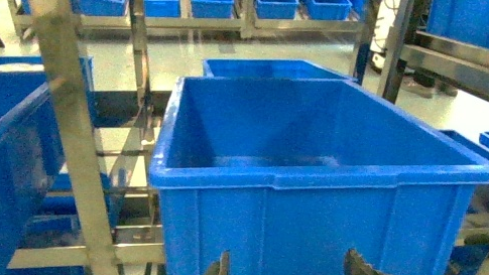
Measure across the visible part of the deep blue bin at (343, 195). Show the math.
Real span ≈ 32.4 cm
Edges: (159, 193), (468, 198)
Span in pixels = √((468 − 159)² + (198 − 193)²) = 309 px
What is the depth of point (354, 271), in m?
0.087
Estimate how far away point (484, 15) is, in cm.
104.7
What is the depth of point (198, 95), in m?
0.819
